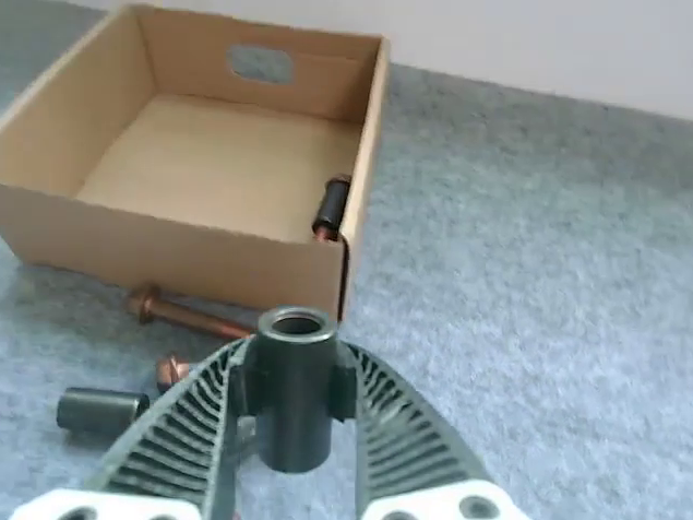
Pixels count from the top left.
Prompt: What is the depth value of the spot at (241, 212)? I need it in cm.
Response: 30.8 centimetres

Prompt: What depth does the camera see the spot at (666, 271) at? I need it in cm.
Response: 30.6 centimetres

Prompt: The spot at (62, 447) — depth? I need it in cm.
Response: 22.1 centimetres

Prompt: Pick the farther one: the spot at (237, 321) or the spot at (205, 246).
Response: The spot at (237, 321)

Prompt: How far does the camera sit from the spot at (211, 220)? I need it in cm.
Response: 30.3 centimetres

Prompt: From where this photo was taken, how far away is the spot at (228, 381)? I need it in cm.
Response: 10.7 centimetres

